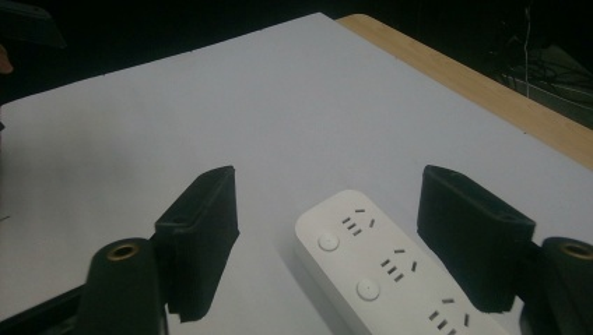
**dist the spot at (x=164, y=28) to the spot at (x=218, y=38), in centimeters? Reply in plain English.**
Just about 9.1 cm.

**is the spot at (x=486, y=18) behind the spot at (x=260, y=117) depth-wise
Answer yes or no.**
Yes

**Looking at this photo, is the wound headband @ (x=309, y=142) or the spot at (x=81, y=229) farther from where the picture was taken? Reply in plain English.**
I don't see the wound headband anywhere in the frame.

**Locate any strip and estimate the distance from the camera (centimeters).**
(x=378, y=272), 20.3 cm

